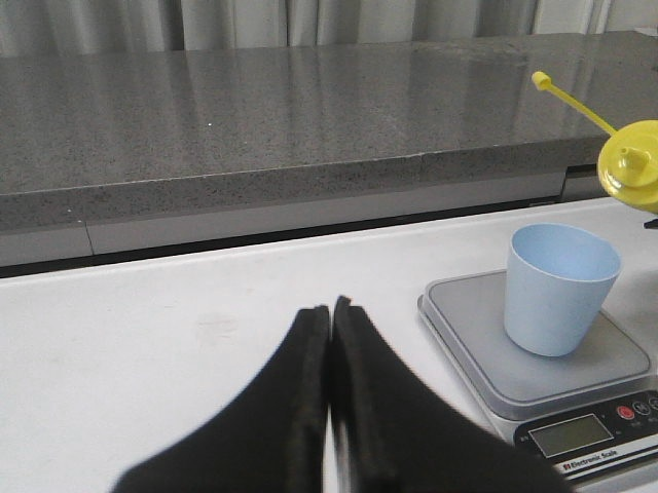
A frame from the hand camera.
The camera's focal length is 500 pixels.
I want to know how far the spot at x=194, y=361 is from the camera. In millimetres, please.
433 mm.

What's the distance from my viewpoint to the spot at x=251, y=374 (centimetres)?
42.1 cm.

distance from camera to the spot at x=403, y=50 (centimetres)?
105.8 cm.

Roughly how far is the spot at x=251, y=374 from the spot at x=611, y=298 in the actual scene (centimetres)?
36.1 cm.

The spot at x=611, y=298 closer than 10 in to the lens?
No.

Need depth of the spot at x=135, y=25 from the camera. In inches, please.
41.0 in.

